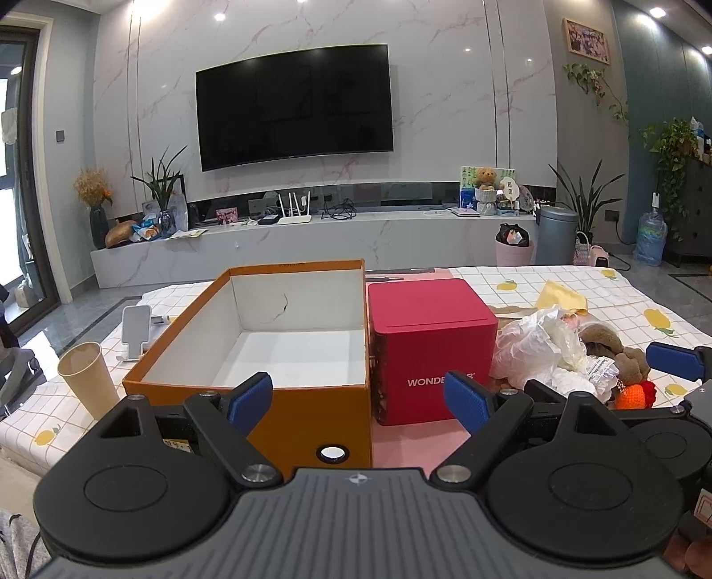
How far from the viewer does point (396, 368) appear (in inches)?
11.82

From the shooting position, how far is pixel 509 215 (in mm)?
1802

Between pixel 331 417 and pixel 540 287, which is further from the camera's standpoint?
pixel 540 287

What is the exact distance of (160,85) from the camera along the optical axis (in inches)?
63.84

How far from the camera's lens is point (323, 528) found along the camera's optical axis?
4.8 cm

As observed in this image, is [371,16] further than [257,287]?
Yes

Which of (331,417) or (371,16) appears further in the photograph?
(371,16)

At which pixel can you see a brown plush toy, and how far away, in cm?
(605, 339), 31.6 cm

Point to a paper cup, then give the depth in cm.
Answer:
(87, 379), 28.7 cm

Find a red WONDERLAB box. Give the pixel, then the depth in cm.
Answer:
(432, 339), 28.9 cm

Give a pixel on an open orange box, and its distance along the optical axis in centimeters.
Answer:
[312,397], 22.2 centimeters

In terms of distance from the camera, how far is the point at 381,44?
1.504 metres

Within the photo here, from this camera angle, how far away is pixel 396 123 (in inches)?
70.60

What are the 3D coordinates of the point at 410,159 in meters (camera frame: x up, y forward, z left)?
(0.842, 1.891, -0.325)

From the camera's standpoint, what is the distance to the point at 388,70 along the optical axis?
1572 mm

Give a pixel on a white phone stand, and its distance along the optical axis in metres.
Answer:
(136, 330), 0.457 metres

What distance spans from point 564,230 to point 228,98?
2.100m

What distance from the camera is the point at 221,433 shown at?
2.87 inches

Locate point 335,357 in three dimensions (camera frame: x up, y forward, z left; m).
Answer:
(-0.082, 0.449, 0.030)

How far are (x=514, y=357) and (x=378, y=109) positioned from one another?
5.828 feet

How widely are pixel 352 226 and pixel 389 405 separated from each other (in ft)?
5.176

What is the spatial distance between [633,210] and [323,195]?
246.8 cm
